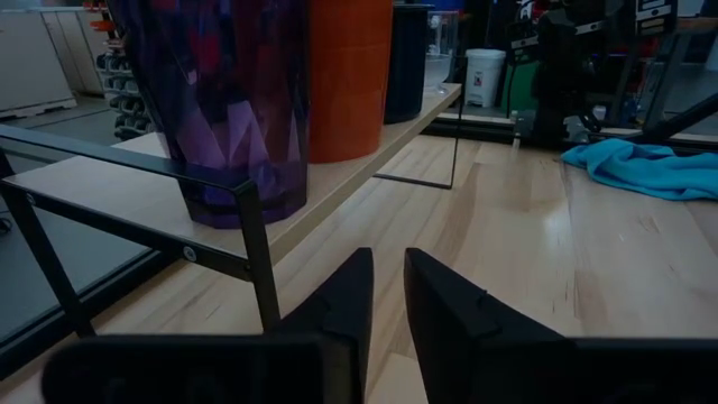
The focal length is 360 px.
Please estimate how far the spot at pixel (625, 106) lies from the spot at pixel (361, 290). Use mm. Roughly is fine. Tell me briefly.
About 3502 millimeters, straight-line.
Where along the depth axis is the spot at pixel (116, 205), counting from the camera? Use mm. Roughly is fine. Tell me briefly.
Somewhere near 188 millimeters.
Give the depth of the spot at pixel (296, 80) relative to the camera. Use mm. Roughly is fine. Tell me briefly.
It's about 155 millimeters away.
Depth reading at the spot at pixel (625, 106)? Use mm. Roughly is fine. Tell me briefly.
The camera is 2797 millimeters from the spot at pixel (625, 106).
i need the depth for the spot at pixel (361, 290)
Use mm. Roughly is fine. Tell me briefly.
It's about 76 millimeters away.
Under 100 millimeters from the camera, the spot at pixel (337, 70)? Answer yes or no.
No.
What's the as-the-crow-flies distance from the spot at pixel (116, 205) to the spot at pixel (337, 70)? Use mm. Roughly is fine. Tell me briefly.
About 138 millimeters apart.
